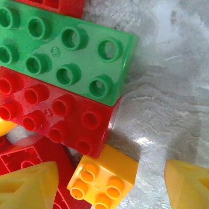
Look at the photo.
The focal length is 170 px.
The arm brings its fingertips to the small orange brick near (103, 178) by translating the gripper 5mm left, 5mm down and 2mm back.
